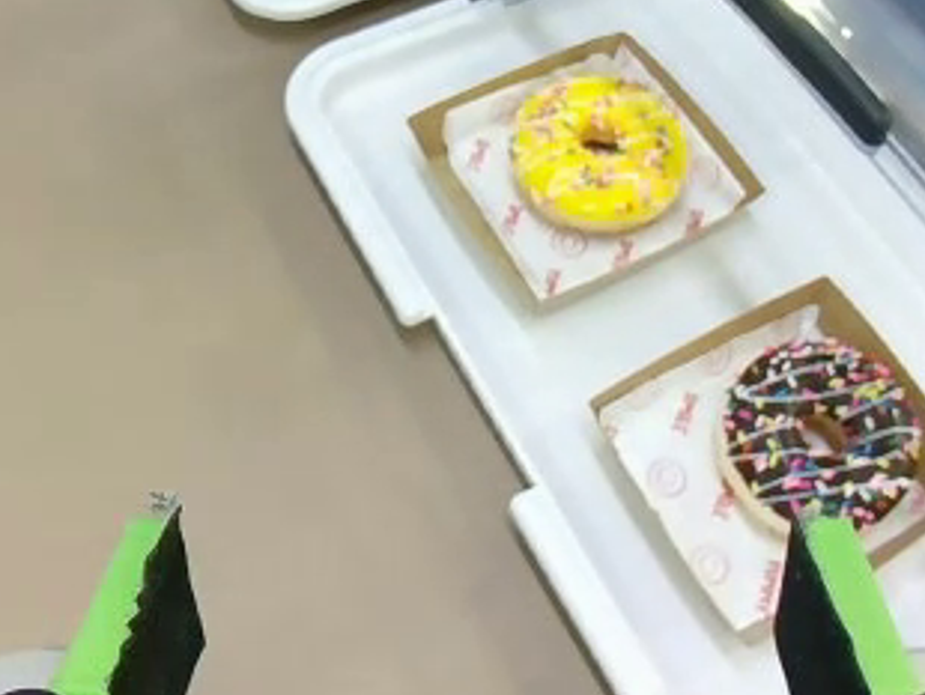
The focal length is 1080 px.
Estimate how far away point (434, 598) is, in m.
0.46
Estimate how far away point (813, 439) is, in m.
0.45
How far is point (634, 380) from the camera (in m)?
0.48
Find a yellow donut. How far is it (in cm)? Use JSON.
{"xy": [598, 150], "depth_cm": 55.1}
